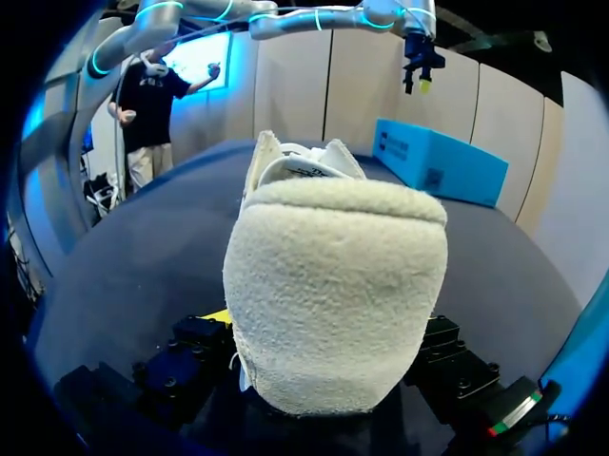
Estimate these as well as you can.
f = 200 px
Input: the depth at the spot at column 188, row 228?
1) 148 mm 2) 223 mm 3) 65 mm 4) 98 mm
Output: 2
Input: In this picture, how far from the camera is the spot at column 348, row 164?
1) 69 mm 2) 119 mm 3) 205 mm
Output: 2
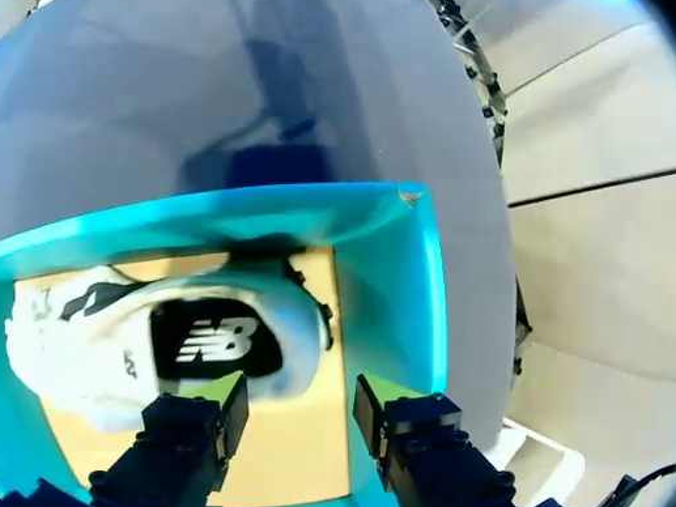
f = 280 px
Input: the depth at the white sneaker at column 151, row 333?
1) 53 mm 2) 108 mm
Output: 2
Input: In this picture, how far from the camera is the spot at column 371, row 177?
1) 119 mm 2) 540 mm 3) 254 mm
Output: 3
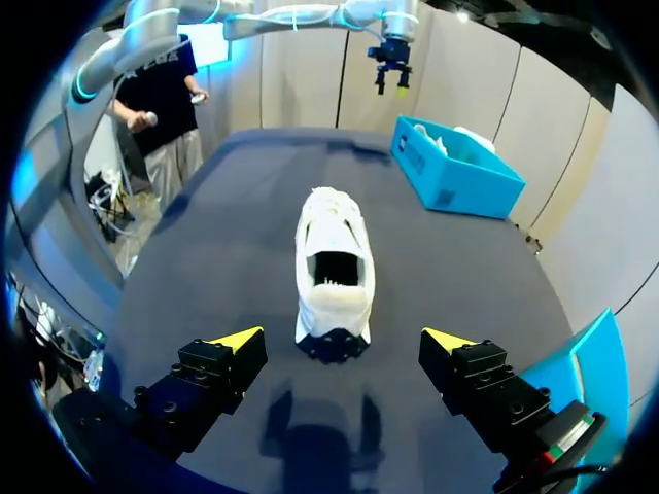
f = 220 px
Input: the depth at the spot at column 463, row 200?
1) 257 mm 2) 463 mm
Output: 2
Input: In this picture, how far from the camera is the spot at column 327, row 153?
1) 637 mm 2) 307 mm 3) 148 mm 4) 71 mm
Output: 1
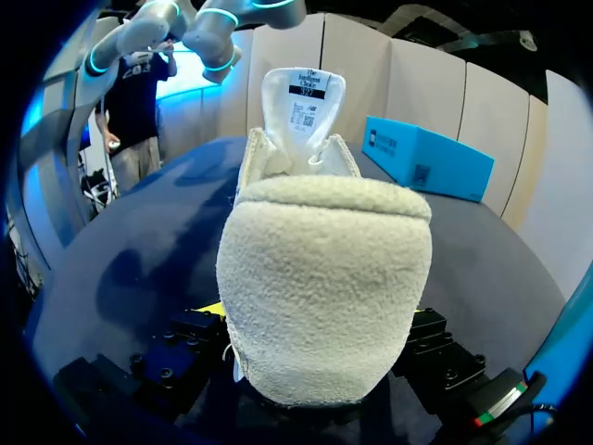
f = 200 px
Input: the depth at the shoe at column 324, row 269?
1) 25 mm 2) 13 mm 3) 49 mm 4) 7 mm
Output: 3
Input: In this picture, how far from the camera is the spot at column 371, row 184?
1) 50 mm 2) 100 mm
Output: 1
